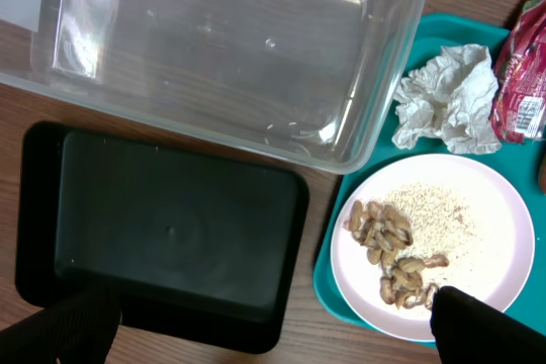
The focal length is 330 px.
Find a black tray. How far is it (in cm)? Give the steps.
Location: (162, 222)
Opposite edges: (19, 211), (293, 266)
Span in the image = √((293 - 19)² + (266 - 211)²) = 279 px
Real span ≈ 27.5 cm
Depth = focal length × real span / span in the image = 330 × 27.5 / 279 = 32.5 cm
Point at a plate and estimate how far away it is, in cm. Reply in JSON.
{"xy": [452, 172], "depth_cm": 30.4}
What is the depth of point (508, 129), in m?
0.294
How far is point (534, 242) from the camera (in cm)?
30.0
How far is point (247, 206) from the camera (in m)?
0.337
